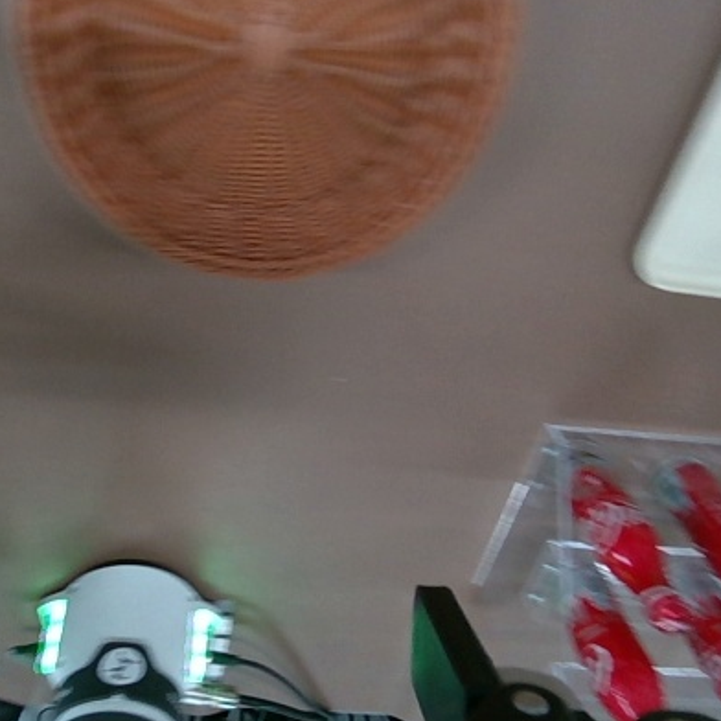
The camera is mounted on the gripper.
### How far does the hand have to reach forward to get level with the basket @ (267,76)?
Roughly 34.7 cm ahead of the tips.

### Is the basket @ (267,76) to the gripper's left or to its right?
From what I can see, right.

